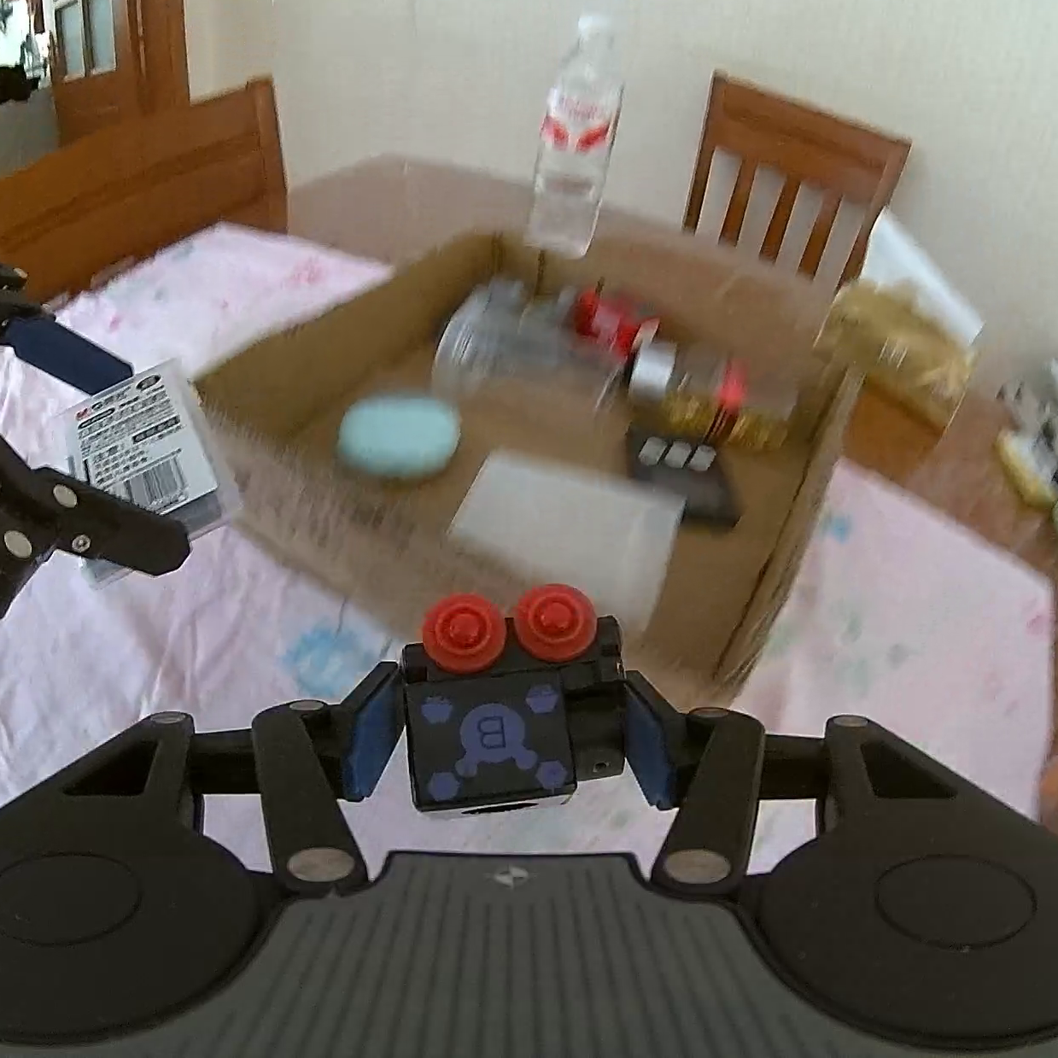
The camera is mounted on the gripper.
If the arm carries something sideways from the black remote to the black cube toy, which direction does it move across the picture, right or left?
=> left
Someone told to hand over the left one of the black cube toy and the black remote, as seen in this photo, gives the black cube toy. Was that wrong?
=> no
